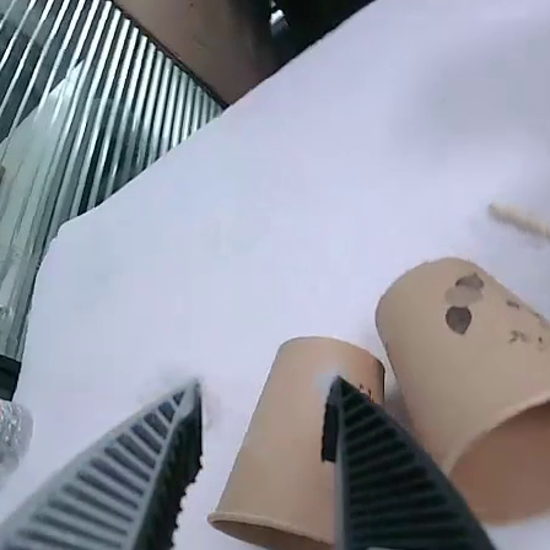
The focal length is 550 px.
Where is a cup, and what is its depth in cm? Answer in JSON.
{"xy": [276, 502], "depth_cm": 20.6}
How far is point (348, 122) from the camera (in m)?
0.396
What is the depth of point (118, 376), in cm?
44.8
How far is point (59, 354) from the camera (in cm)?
53.6
